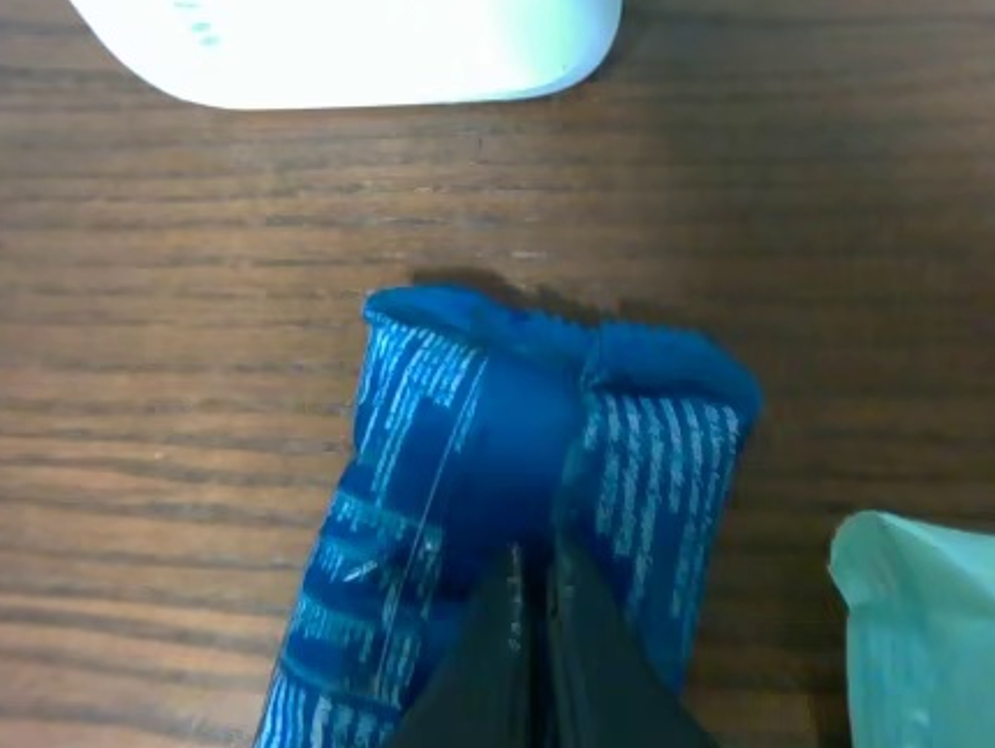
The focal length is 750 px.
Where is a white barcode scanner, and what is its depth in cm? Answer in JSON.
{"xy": [260, 10], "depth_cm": 12.0}
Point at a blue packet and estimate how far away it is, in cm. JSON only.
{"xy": [549, 424], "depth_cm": 10.1}
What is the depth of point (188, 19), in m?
0.121
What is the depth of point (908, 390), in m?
0.124
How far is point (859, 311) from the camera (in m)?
0.128
